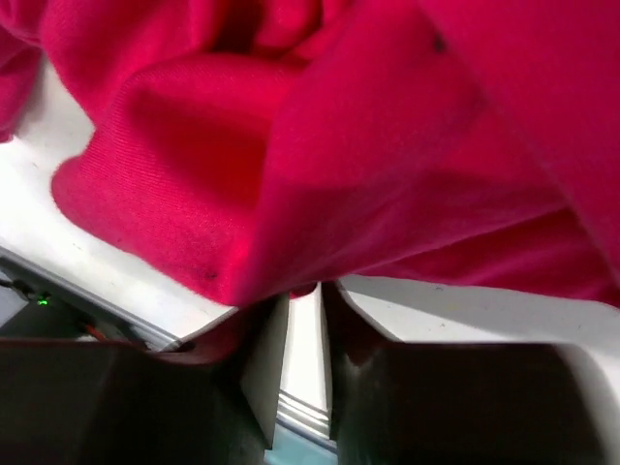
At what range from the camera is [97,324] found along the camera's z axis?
14.74 inches

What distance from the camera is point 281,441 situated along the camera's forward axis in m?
0.365

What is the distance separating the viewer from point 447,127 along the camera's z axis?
0.065 meters

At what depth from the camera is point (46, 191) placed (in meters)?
0.226

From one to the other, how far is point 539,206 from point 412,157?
1.25 inches

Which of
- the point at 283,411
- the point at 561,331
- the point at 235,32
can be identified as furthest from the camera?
the point at 283,411

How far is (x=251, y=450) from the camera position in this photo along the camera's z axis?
0.251ft

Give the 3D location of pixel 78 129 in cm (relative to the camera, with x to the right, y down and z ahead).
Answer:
(-10.1, -4.3, 16.0)

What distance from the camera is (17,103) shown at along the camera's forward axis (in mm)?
155

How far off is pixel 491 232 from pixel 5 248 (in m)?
0.465

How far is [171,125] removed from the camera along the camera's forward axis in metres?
0.079

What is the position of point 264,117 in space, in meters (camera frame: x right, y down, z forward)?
(-0.010, -0.022, 0.075)

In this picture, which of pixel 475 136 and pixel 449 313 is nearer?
pixel 475 136

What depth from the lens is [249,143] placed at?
78 mm

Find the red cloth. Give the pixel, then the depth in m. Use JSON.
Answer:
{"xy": [292, 127], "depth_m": 0.064}

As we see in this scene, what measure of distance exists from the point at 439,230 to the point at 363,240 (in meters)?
0.018

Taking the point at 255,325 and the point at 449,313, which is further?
the point at 449,313
